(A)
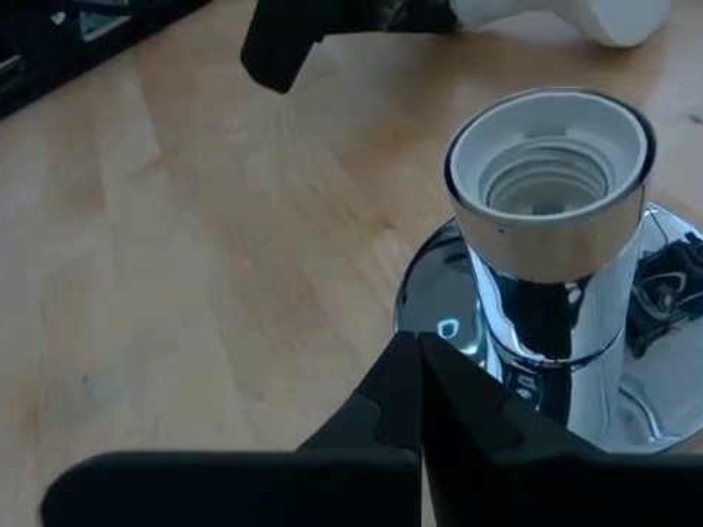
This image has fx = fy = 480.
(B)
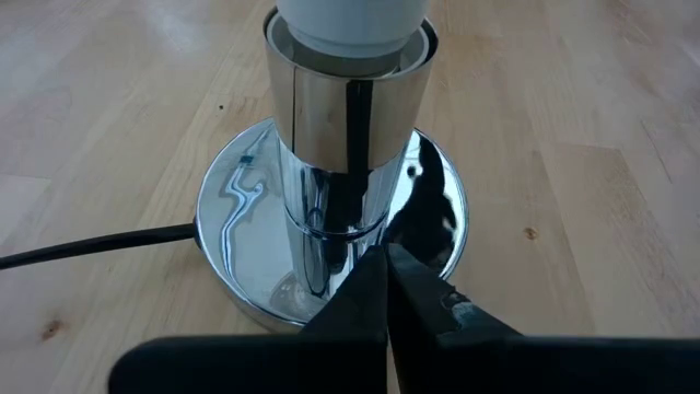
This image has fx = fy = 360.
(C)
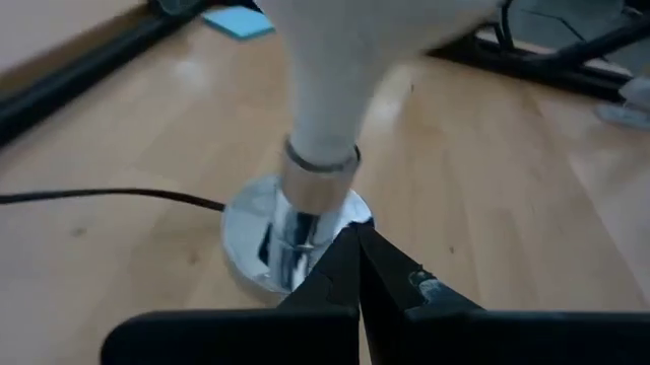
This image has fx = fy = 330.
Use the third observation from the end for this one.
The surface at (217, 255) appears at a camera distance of 9.6 inches.
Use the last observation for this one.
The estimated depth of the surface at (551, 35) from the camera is 122.9 inches.
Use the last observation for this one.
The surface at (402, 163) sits 11.5 inches from the camera.
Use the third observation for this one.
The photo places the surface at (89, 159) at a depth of 9.2 inches.
